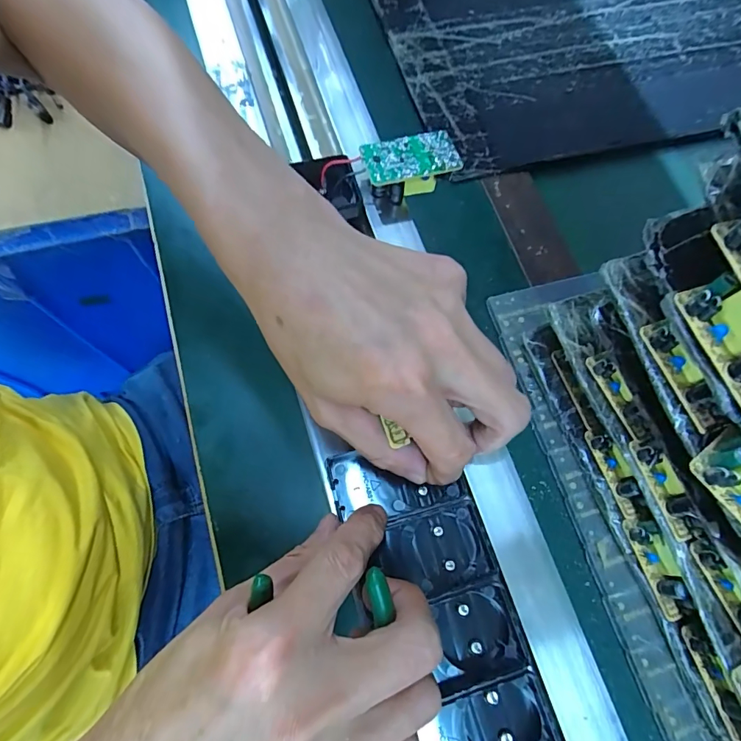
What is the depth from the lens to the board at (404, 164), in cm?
29.8
